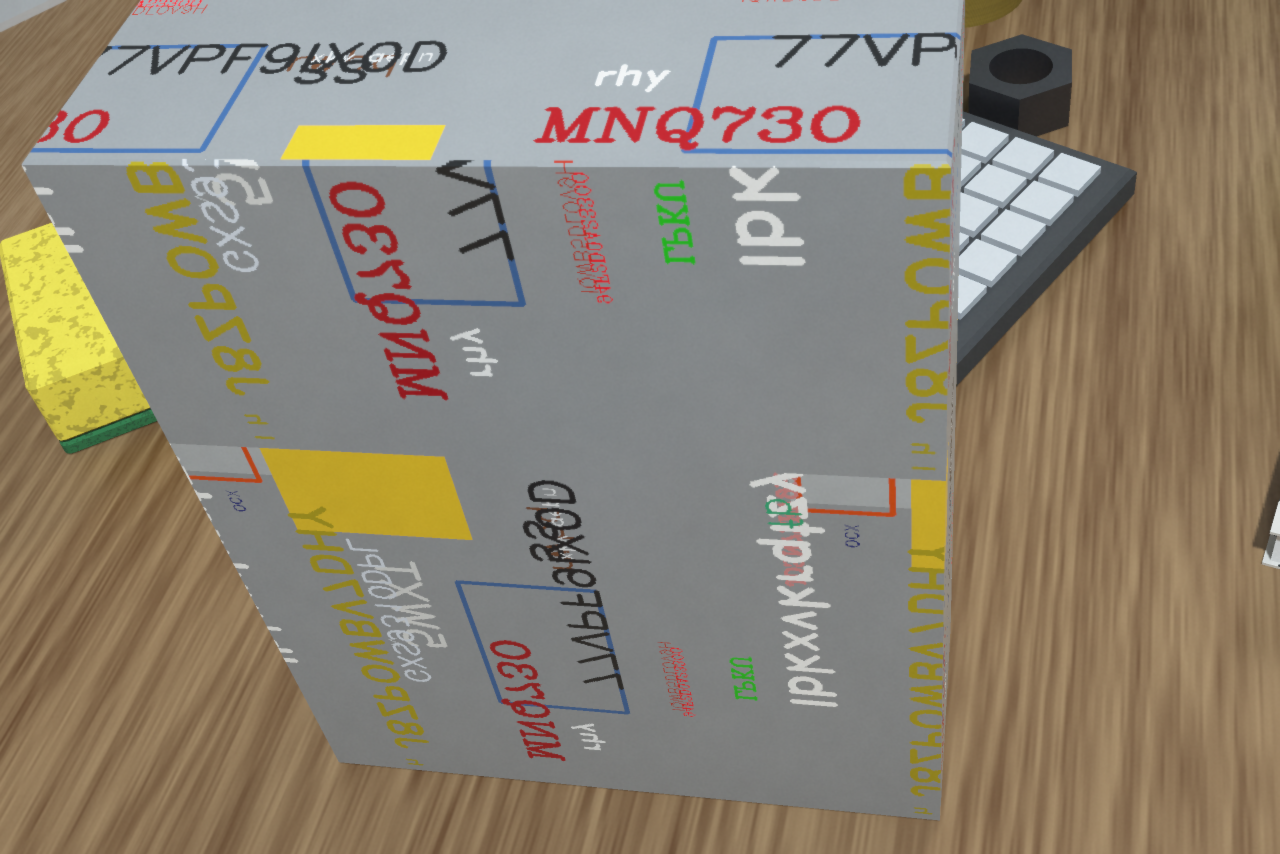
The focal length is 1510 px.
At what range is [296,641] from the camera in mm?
391

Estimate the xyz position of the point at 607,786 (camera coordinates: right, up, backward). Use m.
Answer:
(-0.009, -0.099, -0.418)

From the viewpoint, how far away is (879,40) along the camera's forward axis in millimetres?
271

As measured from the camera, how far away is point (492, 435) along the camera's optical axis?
31.5 cm

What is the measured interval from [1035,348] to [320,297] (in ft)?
0.96

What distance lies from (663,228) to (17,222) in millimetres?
1616

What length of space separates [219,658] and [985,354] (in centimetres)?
26.8

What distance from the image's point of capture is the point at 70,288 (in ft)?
1.80

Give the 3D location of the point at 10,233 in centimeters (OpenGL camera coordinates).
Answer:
(-70.4, 21.6, -169.3)

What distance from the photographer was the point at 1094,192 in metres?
0.54

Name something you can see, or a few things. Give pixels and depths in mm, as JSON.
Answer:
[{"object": "box", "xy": [557, 368], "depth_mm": 297}]

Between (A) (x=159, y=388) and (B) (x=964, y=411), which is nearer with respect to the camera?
(A) (x=159, y=388)

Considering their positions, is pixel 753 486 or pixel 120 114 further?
pixel 753 486

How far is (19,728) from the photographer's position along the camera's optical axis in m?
0.46

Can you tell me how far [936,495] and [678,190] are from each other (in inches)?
3.48

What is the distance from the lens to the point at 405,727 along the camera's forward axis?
1.357ft

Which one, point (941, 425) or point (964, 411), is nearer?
point (941, 425)

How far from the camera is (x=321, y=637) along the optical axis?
1.270ft
